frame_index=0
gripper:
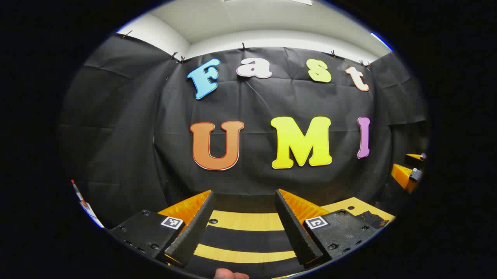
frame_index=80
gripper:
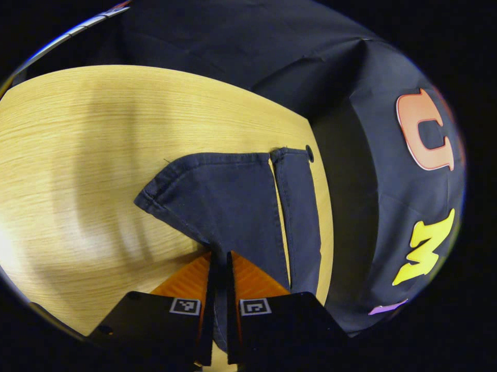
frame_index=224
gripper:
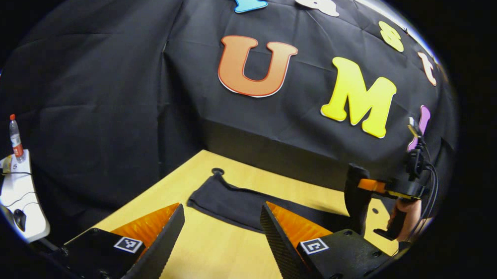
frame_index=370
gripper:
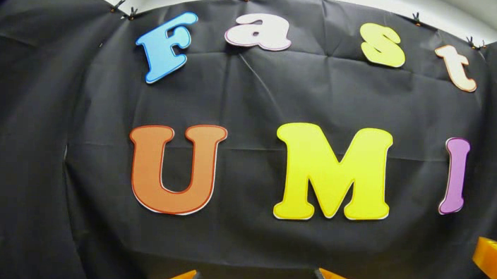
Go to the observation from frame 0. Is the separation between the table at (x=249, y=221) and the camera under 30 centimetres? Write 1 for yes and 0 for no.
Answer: 0
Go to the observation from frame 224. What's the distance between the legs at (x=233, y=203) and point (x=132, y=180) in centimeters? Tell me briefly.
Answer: They're about 56.1 centimetres apart.
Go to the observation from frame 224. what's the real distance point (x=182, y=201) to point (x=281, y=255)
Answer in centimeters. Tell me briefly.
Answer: Roughly 40.2 centimetres in a straight line.
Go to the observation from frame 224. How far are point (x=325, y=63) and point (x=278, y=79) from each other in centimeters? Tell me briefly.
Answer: I get 22.3 centimetres.
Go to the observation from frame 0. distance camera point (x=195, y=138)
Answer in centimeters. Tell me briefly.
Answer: Roughly 67.1 centimetres from the viewpoint.
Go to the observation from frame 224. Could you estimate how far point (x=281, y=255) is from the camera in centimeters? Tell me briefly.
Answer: Roughly 7.9 centimetres from the viewpoint.
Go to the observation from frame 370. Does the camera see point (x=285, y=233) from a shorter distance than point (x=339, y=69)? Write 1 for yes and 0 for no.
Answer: 1
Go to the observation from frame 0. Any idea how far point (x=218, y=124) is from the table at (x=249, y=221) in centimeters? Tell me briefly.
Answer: Approximately 63.6 centimetres.
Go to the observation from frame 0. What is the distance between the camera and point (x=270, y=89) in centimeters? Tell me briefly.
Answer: 66.9 centimetres from the camera.
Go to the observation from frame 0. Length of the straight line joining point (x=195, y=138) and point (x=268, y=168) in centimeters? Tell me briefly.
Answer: approx 44.7 centimetres
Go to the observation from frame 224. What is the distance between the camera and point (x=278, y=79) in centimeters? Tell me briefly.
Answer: That's 59.2 centimetres.
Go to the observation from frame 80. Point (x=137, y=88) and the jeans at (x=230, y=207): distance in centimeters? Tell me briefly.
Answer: 18.4 centimetres or so.
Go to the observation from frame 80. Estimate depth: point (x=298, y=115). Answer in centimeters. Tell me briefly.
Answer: Roughly 46.9 centimetres from the viewpoint.
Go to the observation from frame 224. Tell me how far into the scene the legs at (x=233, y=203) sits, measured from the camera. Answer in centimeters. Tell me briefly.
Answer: 45.6 centimetres.
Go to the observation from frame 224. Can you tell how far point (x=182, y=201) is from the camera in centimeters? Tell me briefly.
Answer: The camera is 40.0 centimetres from point (x=182, y=201).
